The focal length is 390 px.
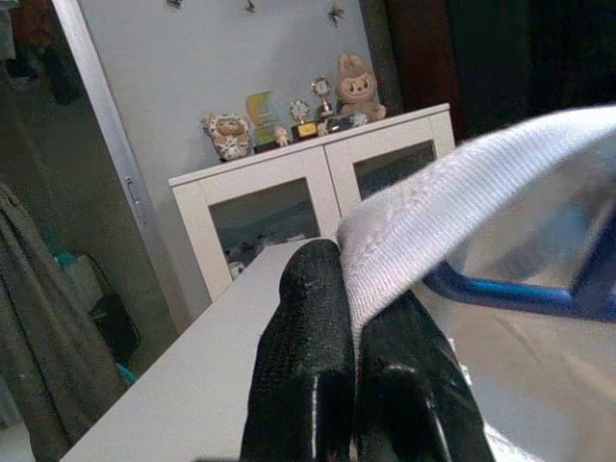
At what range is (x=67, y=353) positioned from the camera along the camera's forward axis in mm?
1027

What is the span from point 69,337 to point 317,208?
0.740 m

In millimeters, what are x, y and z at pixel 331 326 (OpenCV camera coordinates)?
(3, 15, 61)

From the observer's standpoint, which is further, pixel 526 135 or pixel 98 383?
pixel 98 383

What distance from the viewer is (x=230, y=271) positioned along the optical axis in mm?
931

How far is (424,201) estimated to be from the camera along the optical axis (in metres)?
0.067

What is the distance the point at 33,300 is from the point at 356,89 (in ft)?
3.586

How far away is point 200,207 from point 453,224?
0.878 meters

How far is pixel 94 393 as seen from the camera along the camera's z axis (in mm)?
1059

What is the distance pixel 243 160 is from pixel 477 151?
2.909 ft

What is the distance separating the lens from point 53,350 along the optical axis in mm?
1028

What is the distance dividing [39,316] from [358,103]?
1.092 meters

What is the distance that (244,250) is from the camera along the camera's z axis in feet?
3.243

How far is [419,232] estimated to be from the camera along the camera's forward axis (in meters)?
0.066

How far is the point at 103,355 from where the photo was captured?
1.076m

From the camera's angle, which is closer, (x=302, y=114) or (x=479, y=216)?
(x=479, y=216)

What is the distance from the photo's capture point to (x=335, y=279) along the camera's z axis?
0.221 feet

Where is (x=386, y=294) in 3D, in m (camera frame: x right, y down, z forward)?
(0.013, 0.011, 0.066)

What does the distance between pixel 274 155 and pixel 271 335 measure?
0.897 meters

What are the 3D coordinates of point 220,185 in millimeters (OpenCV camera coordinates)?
(-206, -105, 909)

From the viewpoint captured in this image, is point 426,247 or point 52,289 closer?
point 426,247
